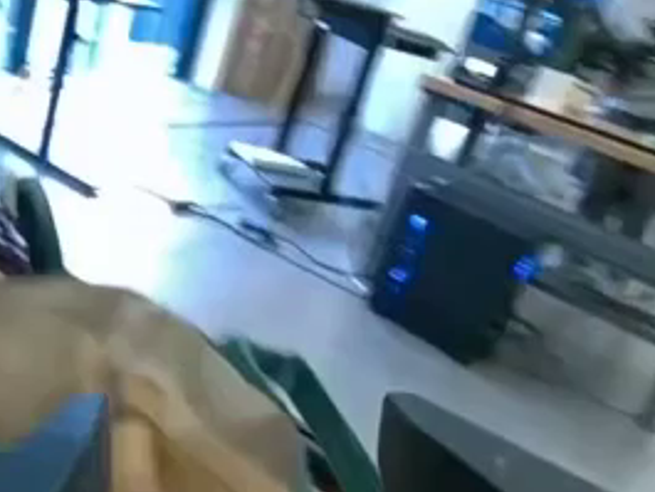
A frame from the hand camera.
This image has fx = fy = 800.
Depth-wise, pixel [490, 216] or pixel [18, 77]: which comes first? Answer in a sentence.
Pixel [490, 216] is closer to the camera.
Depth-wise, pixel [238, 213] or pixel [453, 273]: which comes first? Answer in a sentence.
Pixel [453, 273] is closer to the camera.
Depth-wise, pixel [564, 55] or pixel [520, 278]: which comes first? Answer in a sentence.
Pixel [520, 278] is closer to the camera.
